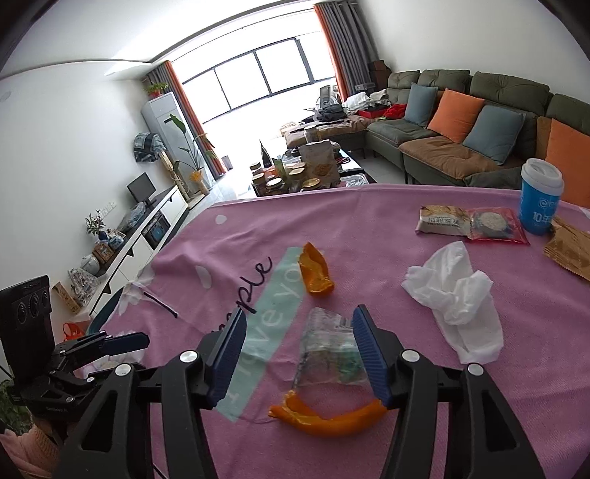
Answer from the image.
Q1. From where this photo was taken, how far away is the spot at <335, 361> (inches)?
A1. 5.2 inches.

Q2. Tell me how far into the scene the spot at <375, 216> sits, measured from the camera. (Unit: inches)
A2. 10.6 inches.

Q3. distance from camera to the crumpled white tissue at <456, 299> (inches)?
A3. 5.0 inches.

Q4. Could you check if the spot at <101, 232> is closer to the camera than 30 inches? Answer yes or no.
A4. No.

Q5. I'd like the distance from the camera to the spot at <235, 187>. (Unit: inches)
A5. 114.3 inches.

